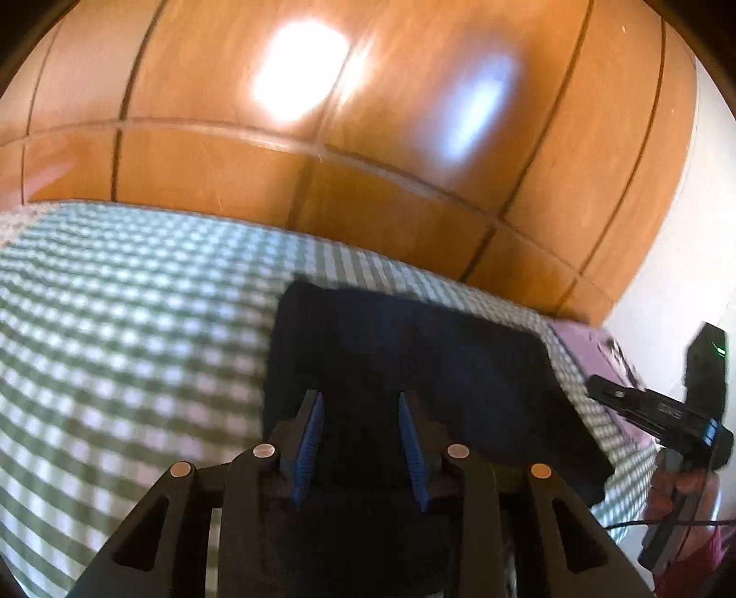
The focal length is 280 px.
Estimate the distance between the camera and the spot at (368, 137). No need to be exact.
0.37 metres
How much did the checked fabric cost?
The price of the checked fabric cannot be determined from the photo.
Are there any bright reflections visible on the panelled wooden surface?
Yes, bright patches of reflected light are visible on the upper part of the wooden surface.
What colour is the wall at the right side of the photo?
The wall at the right side is white.
